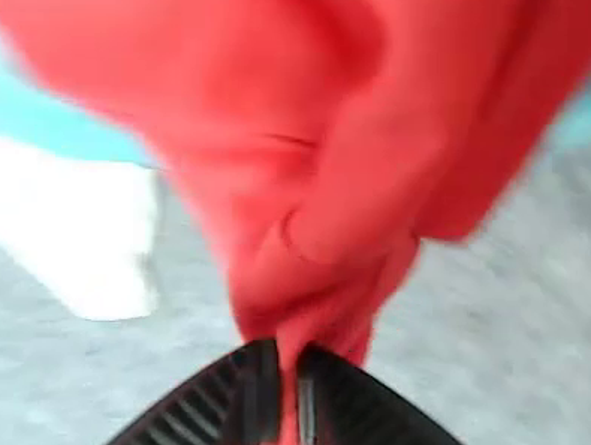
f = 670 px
**Between pixel <546, 382> and pixel <168, 291>, how much farther out is the latter?
A: 5.2 centimetres
B: 10.8 centimetres
C: 2.5 centimetres**
A

**How far into the scene is pixel <265, 366>, counting from the camera?
A: 2.9 centimetres
B: 12.4 centimetres
C: 4.7 centimetres
D: 7.6 centimetres**
B

**Between pixel <129, 385> and pixel <476, 439>, which is nearer the lens?
A: pixel <129, 385>
B: pixel <476, 439>**
B

**Pixel <112, 379> — depth?
A: 29.0 centimetres
B: 40.6 centimetres**
A

**How much distance separates the camera from pixel <484, 357>?
A: 21.6 centimetres
B: 43.6 centimetres
C: 88.0 centimetres
D: 10.7 centimetres**
A

**What distance is there between pixel <476, 439> and pixel <546, 382>?
A: 8.1 centimetres
B: 5.2 centimetres
C: 3.4 centimetres**
C

